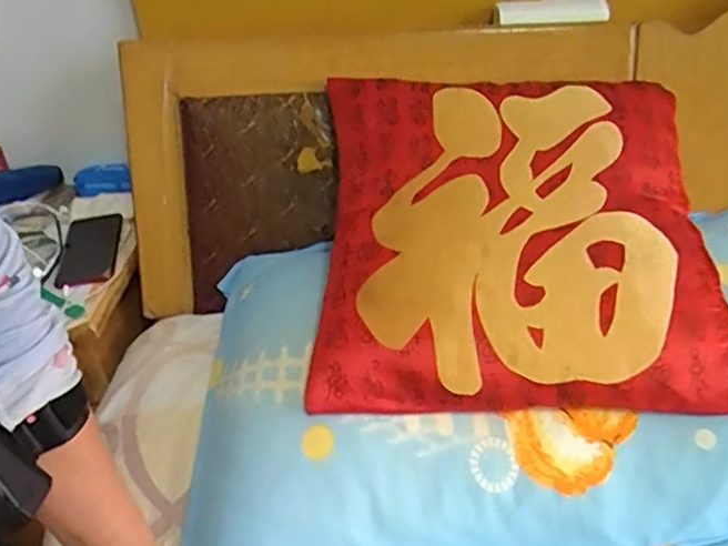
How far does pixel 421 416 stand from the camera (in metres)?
0.607

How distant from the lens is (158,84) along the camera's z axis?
0.808m

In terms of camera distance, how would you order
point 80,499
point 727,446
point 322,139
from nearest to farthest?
point 80,499 < point 727,446 < point 322,139

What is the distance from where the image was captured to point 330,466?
586mm

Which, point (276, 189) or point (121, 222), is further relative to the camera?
point (121, 222)

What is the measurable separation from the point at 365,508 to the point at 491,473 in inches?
4.62

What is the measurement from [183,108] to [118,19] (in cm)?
19.5

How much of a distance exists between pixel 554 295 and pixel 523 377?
0.273ft

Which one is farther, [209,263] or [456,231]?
[209,263]

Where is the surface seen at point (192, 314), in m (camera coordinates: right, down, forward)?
(-0.222, 0.054, 0.848)

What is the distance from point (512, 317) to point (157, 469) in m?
0.382

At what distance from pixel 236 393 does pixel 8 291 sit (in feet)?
1.050

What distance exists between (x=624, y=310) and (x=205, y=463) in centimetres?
41.9

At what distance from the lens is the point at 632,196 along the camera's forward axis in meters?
0.690

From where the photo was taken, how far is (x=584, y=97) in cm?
72.8

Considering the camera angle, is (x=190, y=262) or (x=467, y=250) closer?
(x=467, y=250)

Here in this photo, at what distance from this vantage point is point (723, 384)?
1.948ft

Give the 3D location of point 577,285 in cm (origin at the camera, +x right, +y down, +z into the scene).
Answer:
(20.0, 1.2, 61.7)

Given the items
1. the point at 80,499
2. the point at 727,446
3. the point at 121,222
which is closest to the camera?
the point at 80,499

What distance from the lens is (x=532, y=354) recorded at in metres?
0.591

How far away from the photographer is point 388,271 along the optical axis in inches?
24.69

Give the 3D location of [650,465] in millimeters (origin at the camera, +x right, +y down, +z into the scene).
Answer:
(262, 176, 604)

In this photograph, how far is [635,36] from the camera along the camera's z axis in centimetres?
80.6
